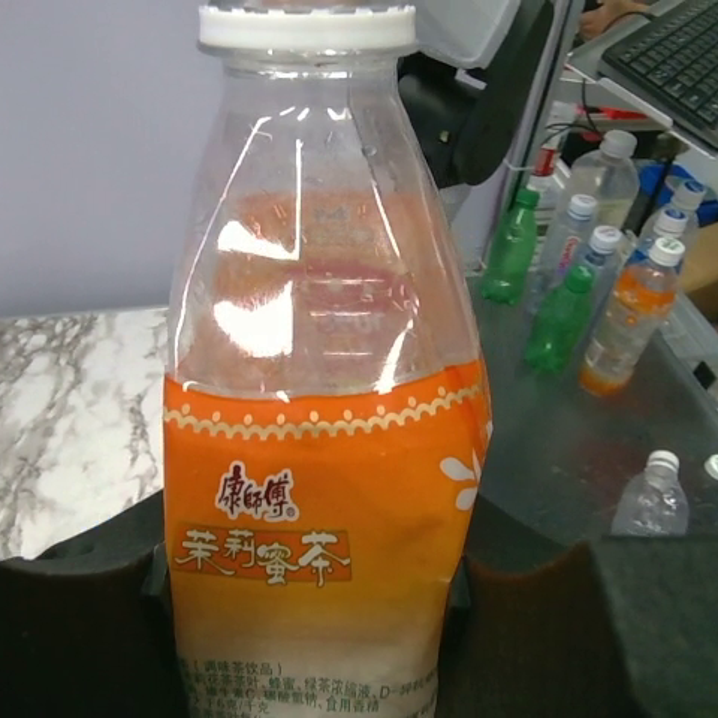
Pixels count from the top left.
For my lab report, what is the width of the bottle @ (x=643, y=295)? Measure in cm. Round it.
about 6 cm

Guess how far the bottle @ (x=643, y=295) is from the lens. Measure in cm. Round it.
about 64 cm

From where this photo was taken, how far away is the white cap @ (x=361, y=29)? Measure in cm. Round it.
about 7 cm

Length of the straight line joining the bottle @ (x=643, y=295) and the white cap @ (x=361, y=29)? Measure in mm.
about 654 mm

